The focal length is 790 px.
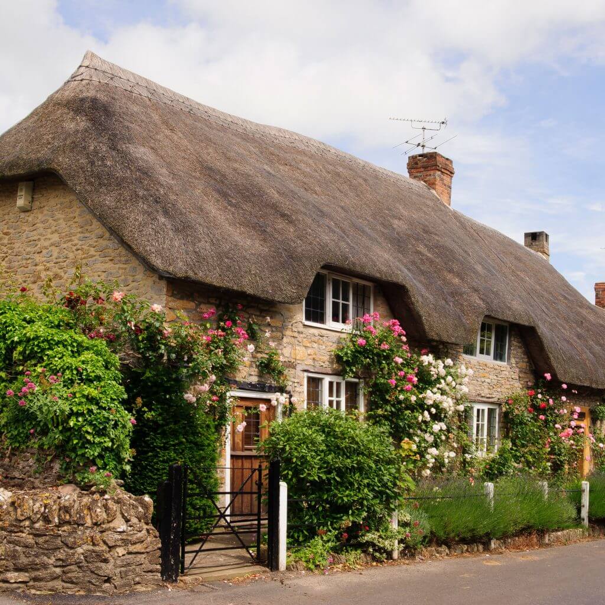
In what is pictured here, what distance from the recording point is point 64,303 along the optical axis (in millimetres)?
10039

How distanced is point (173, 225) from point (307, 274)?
2.10 meters

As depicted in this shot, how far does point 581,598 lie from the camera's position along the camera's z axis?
8.20m

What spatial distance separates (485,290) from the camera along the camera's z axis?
15609 mm

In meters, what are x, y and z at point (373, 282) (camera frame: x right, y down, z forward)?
(1.22, -0.35, 13.60)

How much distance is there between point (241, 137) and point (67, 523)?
9450 millimetres

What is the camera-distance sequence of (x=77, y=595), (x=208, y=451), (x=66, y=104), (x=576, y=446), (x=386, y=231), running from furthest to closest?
(x=576, y=446), (x=386, y=231), (x=66, y=104), (x=208, y=451), (x=77, y=595)

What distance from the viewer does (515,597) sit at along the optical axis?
821 centimetres

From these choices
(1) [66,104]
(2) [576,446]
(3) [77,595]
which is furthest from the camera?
(2) [576,446]

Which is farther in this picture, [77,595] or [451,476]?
[451,476]

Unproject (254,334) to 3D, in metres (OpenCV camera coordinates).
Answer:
(-0.68, 0.45, 11.19)

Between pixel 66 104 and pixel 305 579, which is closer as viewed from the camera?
pixel 305 579

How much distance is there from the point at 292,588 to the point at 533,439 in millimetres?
9920

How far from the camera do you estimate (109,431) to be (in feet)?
25.9

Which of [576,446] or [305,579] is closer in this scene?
[305,579]

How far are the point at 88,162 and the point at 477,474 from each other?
8.98 meters

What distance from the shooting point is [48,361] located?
8180mm

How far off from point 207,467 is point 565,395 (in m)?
11.4

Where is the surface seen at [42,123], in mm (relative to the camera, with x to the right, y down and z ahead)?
(-3914, -2703, 11906)

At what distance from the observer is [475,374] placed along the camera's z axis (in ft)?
52.5

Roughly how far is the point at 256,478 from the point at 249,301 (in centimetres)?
251

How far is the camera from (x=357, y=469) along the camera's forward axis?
9758 millimetres

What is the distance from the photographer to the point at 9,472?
801cm
